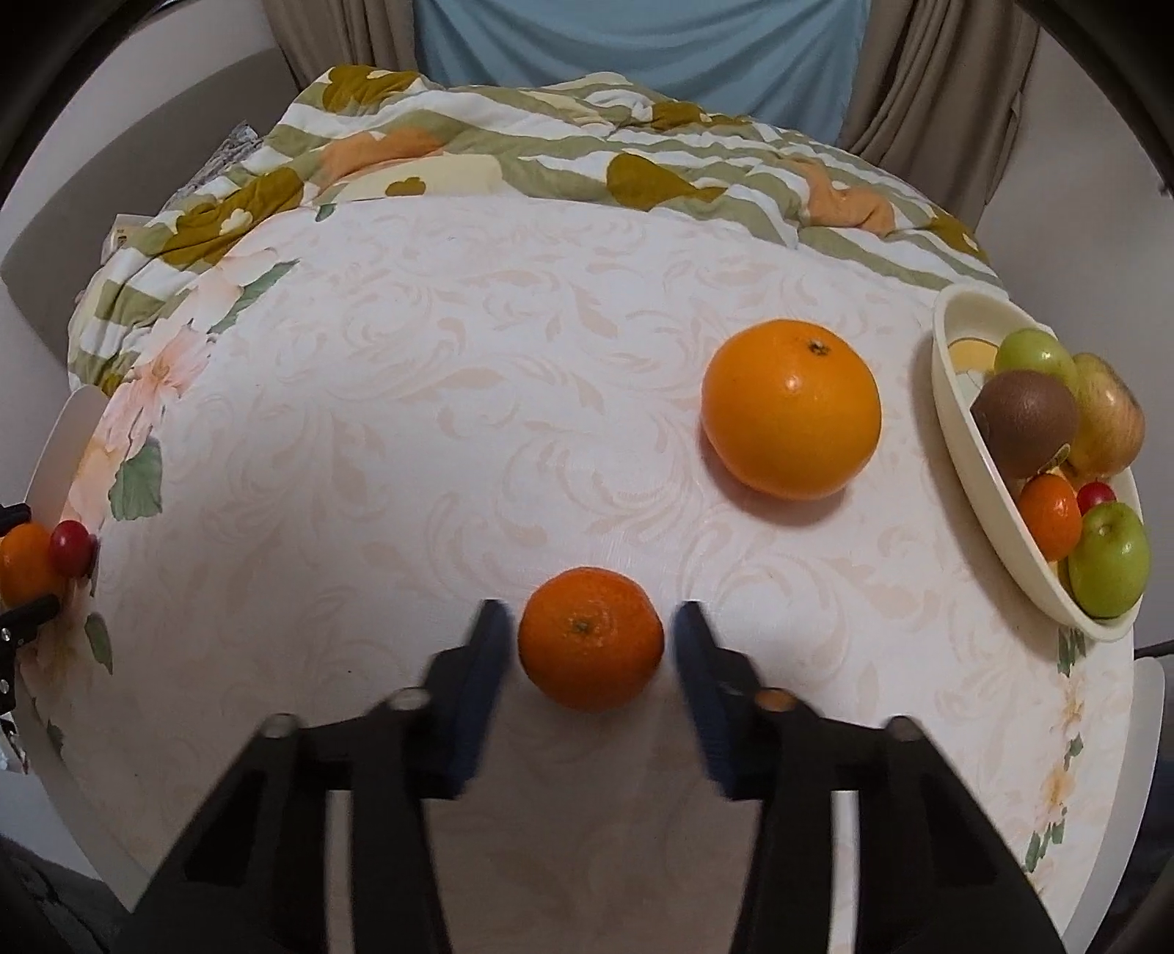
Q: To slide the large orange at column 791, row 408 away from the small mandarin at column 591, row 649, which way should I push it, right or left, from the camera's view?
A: right
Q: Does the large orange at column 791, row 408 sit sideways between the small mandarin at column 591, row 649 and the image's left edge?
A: no
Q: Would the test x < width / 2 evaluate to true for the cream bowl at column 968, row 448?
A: no
